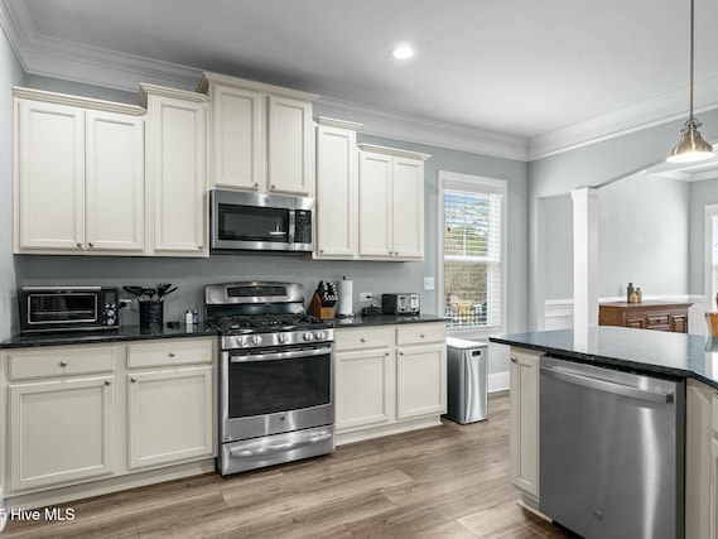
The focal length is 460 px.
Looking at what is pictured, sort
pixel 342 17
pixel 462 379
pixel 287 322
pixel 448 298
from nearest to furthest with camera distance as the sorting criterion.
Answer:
pixel 342 17 → pixel 287 322 → pixel 462 379 → pixel 448 298

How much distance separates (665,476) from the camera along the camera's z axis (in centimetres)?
180

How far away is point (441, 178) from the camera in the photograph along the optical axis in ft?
15.4

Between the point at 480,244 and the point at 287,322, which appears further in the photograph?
the point at 480,244

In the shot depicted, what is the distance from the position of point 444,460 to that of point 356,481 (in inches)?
27.7

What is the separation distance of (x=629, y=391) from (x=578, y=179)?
336 cm

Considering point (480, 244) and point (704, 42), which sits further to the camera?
point (480, 244)

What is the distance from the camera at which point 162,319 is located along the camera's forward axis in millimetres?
3258

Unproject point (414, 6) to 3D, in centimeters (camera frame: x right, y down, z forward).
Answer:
(32, -152, 264)

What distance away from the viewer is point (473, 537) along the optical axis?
2291 mm

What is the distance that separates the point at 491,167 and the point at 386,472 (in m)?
3.46

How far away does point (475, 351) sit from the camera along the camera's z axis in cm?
406

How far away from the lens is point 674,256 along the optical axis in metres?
6.73

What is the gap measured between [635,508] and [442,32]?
2782 mm

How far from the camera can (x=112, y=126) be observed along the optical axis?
2981mm

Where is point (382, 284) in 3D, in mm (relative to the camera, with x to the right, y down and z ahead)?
(230, 145, 4365)

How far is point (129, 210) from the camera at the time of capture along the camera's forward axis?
119 inches

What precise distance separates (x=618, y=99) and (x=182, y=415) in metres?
4.29

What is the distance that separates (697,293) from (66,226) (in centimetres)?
791

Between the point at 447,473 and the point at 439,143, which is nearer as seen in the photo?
the point at 447,473

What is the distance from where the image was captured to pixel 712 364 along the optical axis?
1.87m

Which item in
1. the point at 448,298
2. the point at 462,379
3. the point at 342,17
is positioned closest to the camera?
the point at 342,17

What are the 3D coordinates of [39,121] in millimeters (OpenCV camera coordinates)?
(-1936, -895, 2793)
